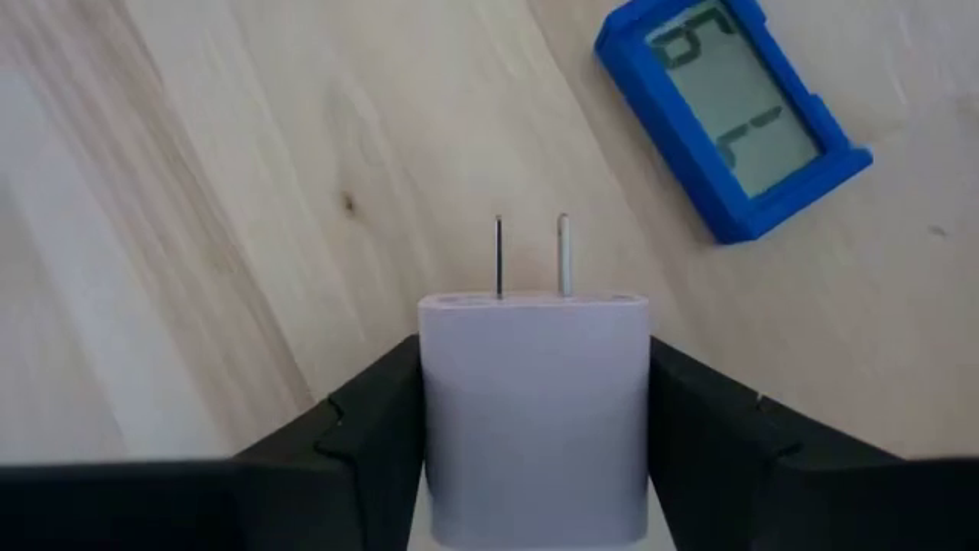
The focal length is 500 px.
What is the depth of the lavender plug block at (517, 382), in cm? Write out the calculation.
Actual span ≈ 3.9 cm
Opposite edges: (424, 385), (647, 380)
Apparent span = √((647 − 424)² + (385 − 380)²) = 223 px
Distance = focal length × actual span / apparent span = 500 × 3.9 / 223 = 8.7 cm
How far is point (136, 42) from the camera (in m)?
0.126
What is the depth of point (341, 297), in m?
0.124
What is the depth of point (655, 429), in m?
0.089
